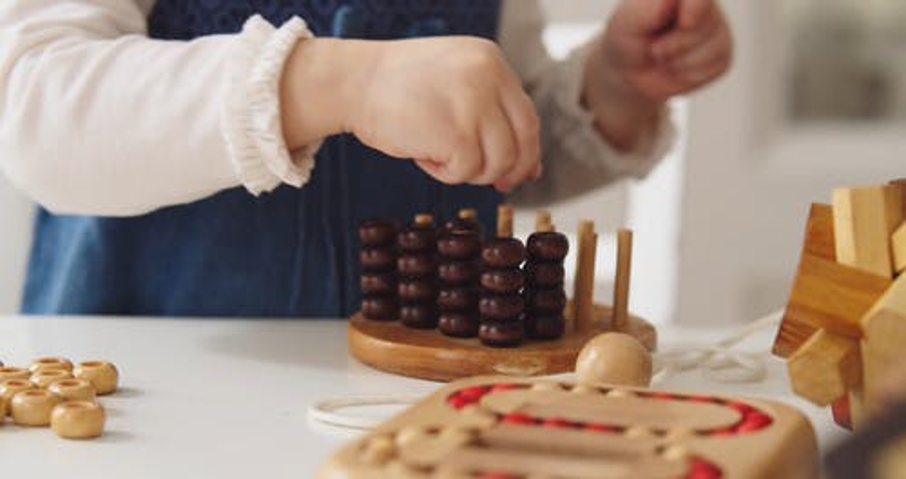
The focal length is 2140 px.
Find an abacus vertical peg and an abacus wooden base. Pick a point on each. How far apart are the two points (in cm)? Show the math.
Abacus vertical peg: pixel (584, 276), depth: about 93.2 cm
Abacus wooden base: pixel (472, 352), depth: about 87.6 cm
Difference across the image: about 5.8 cm
Depth difference = 93.2 - 87.6 = 5.6 cm
Distance = sqrt(difference across the image^2 + depth difference^2) = sqrt(5.8^2 + 5.6^2) = 8.1 cm
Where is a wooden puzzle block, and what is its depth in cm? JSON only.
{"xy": [812, 249], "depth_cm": 76.6}
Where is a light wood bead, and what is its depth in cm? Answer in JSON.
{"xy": [615, 361], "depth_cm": 79.4}
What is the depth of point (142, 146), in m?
0.97
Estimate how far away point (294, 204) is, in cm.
110.6
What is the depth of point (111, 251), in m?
1.13
